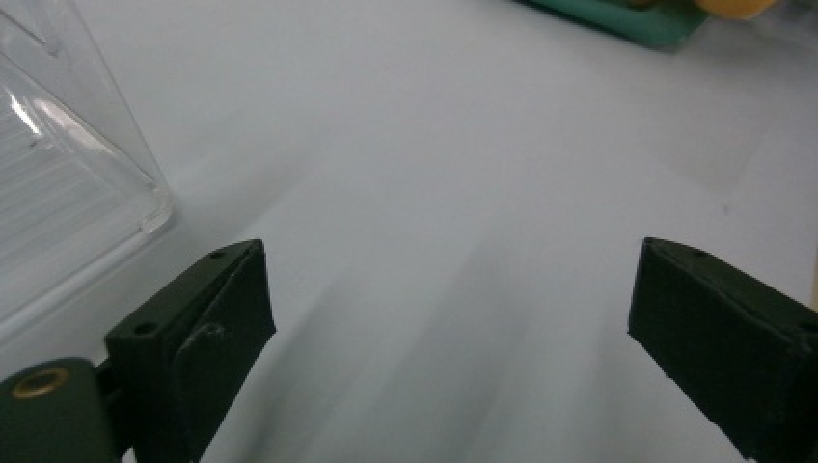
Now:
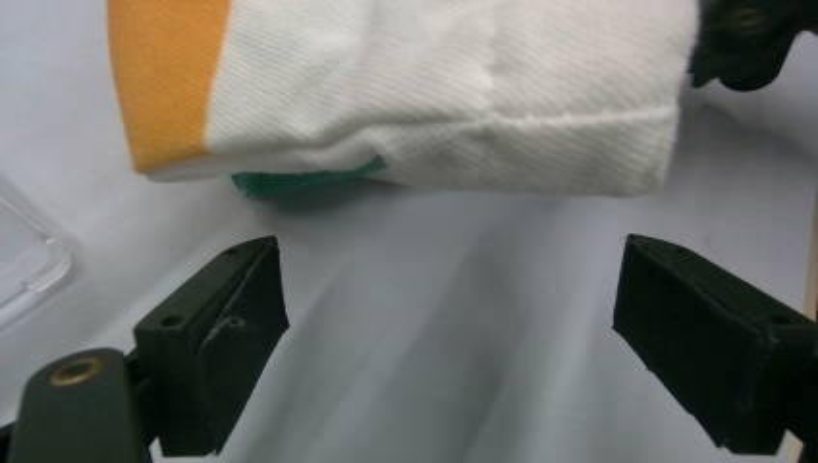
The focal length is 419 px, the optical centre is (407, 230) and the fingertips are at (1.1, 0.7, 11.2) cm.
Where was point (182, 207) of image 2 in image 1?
[259, 168]
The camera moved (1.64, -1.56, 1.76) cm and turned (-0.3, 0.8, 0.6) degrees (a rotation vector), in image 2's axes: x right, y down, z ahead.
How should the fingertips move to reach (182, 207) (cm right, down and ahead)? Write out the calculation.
In image 1: (259, 168)
Lens distortion: small
Without the rotation = (259, 168) rotated by (0.3, -0.8, -0.6) degrees = (252, 167)
Shift in x = 252 − 182 = 70 px
Pixels from centre = 252 − 407 = -155 px
Depth = (focal length × move right − pixels from centre × move ahead) / shift = (419 × 1.64 − (-155) × 1.76) / 70 = (687.16 − (-272.8)) / 70 = 959.96 / 70 = 13.7 cm
Right of the camera = (x − centre x) × depth / focal length = (182 − 407) × 13.7 / 419 = -7.4 cm
Down from the camera = (y − centre y) × depth / focal length = (207 − 230) × 13.7 / 419 = -0.8 cm
Offset = (right, down, depth) − fingertips = (-7.4, -0.8, 13.7) − (1.1, 0.7, 11.2) = (-8.5, -1.5, 2.5) cm
Between the fingers? no
